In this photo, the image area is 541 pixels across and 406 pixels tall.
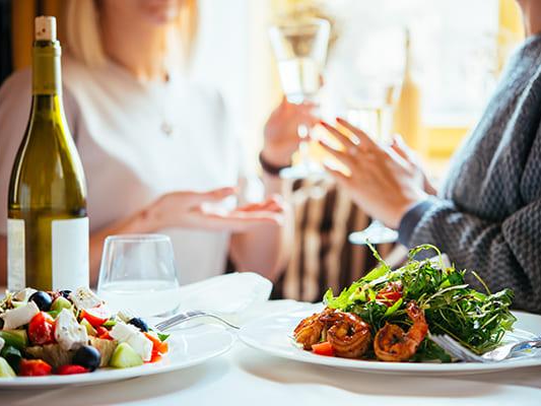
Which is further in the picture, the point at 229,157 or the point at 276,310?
the point at 229,157

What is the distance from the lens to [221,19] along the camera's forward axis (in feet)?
11.3

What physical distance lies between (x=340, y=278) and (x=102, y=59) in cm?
105

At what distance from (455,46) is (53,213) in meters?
2.55

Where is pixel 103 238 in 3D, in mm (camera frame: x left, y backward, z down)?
(363, -1892, 76)

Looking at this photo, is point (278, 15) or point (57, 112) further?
point (278, 15)

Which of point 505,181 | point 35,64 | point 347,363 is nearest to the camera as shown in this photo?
point 347,363

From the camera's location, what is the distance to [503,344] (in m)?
0.91

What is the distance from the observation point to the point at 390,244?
257 centimetres

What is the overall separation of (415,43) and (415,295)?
8.53 ft

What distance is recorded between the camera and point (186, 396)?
0.78 meters

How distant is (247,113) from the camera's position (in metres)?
3.50

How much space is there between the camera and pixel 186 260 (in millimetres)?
2152

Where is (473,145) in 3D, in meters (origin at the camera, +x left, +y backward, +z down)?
(-0.33, -1.41, -0.09)

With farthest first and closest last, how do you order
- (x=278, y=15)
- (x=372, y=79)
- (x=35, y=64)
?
(x=278, y=15) → (x=372, y=79) → (x=35, y=64)

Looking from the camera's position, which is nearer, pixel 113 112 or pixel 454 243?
pixel 454 243

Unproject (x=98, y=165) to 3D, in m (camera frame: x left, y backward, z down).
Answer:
(0.39, -1.97, -0.08)

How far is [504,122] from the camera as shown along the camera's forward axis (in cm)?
136

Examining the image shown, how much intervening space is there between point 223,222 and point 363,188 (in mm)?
320

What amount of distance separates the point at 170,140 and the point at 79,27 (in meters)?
0.34

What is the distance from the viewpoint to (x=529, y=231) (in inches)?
46.4

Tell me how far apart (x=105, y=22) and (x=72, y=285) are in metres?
1.21

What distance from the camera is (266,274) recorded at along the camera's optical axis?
2.20 metres
